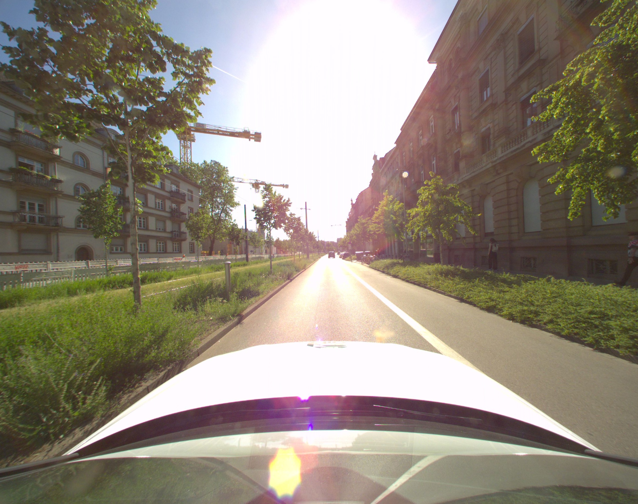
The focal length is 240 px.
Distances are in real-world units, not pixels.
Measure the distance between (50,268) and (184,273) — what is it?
712 cm

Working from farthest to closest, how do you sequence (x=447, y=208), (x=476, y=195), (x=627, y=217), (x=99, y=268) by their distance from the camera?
(x=476, y=195), (x=99, y=268), (x=447, y=208), (x=627, y=217)

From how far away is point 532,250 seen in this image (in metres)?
12.5

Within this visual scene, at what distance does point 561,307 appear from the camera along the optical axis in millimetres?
4747

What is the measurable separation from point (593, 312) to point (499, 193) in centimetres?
1273

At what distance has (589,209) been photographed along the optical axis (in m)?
9.93

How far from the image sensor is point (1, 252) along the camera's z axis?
18235 millimetres

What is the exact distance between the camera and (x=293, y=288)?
34.7 feet

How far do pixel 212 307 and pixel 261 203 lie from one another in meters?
8.57

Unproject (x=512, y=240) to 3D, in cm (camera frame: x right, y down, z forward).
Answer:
(1095, -57, 1379)

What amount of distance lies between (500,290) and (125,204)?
124 ft

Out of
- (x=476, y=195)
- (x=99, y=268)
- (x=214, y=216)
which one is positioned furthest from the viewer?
(x=214, y=216)

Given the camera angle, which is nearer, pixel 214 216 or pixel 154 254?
pixel 154 254

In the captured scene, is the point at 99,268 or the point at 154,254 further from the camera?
the point at 154,254

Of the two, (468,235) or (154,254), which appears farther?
(154,254)

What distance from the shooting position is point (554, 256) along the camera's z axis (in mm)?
10992

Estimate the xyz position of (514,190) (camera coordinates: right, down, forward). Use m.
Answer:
(10.80, -3.38, 13.51)

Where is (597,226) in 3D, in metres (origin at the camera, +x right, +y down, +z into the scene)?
(11.08, -0.98, 9.64)

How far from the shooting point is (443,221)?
43.8ft

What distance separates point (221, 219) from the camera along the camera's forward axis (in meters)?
51.0

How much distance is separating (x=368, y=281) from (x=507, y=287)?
685 cm

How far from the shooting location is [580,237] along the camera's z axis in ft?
33.0

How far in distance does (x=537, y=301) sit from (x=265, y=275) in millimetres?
11312
